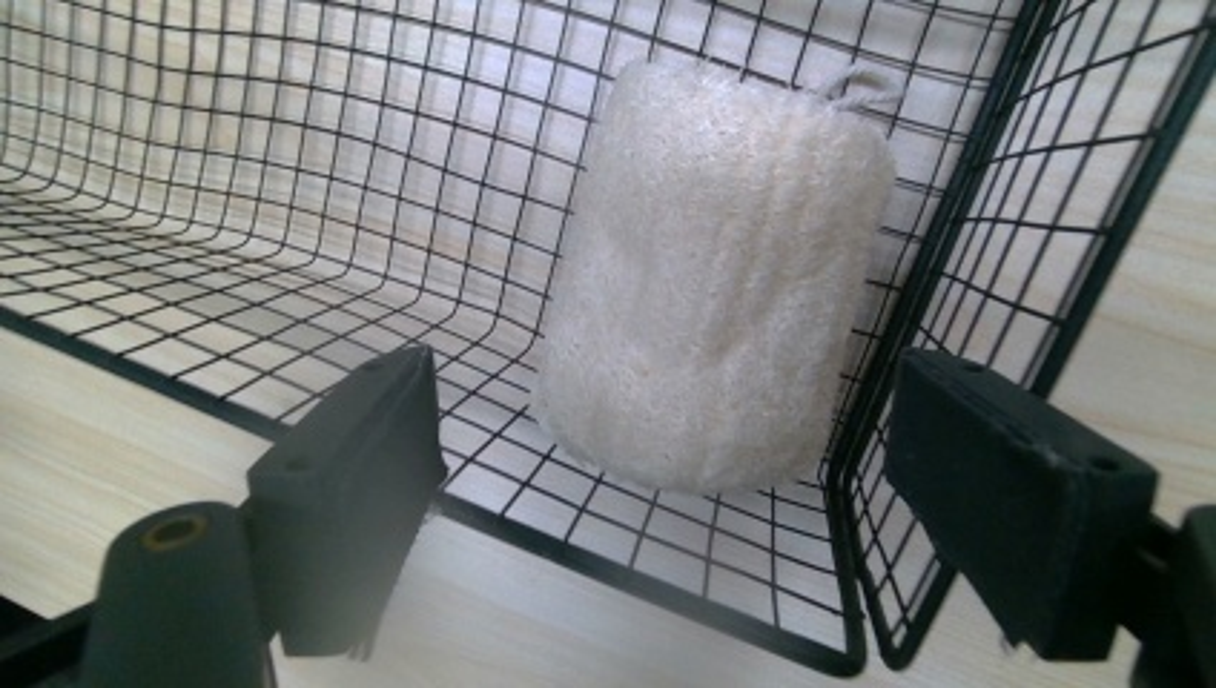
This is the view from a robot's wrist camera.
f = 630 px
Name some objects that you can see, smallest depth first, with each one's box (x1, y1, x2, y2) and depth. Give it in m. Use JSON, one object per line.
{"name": "beige loofah sponge", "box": [533, 63, 895, 493], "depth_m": 0.112}
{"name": "black wire basket", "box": [0, 0, 1216, 674], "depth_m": 0.213}

